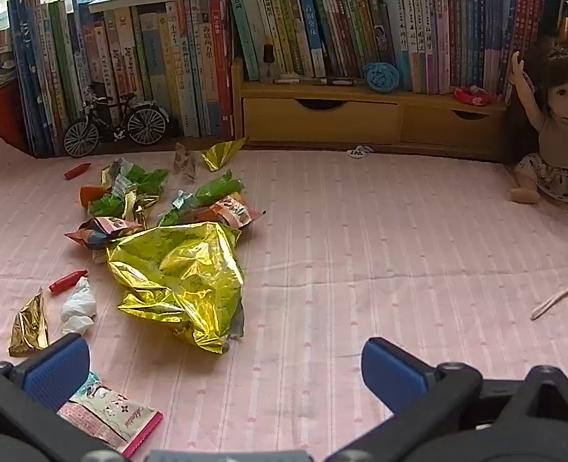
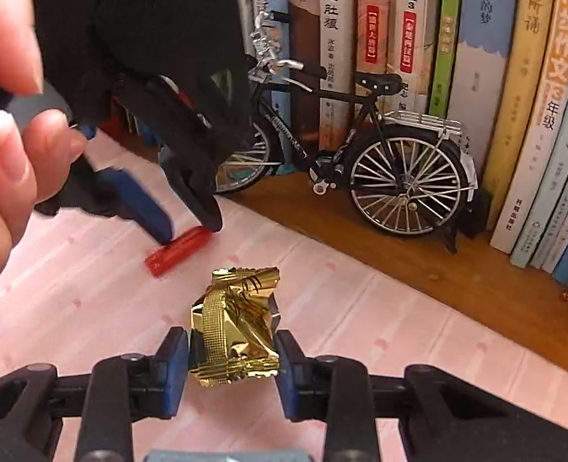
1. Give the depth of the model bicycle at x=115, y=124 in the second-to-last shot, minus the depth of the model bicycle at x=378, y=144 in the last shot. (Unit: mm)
438 mm
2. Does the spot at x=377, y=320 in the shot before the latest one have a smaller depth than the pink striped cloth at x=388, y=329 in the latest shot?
no
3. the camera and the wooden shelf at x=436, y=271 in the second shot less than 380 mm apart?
yes
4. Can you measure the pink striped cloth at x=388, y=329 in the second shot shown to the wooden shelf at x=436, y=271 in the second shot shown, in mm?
~50 mm
